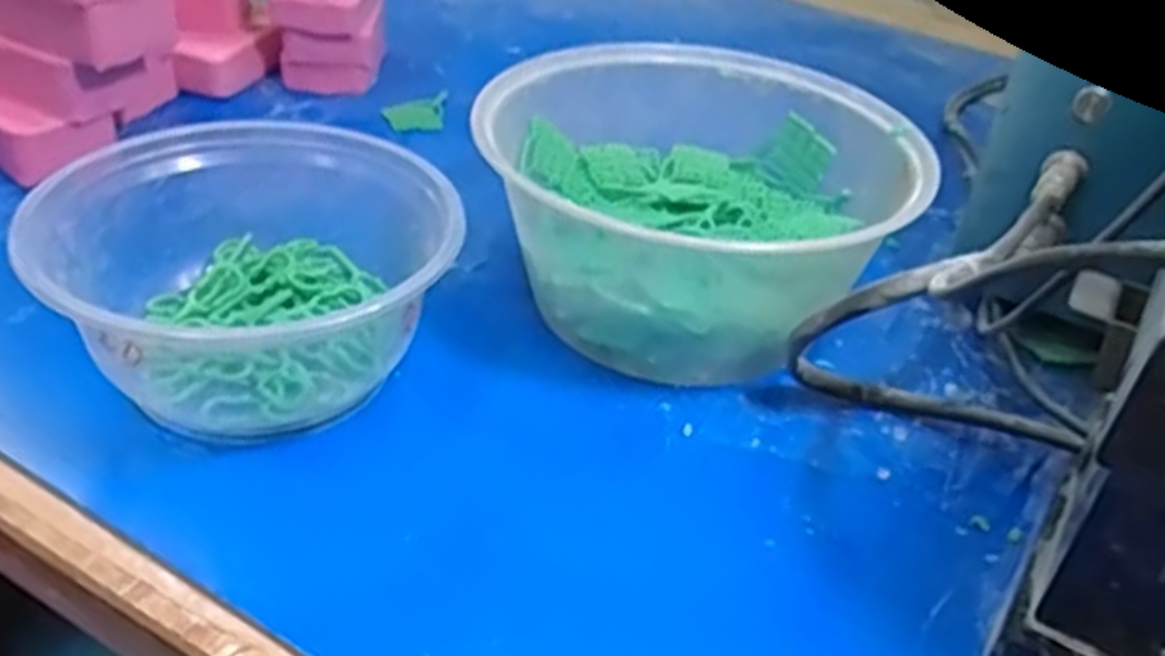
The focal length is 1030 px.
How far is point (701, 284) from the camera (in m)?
0.375
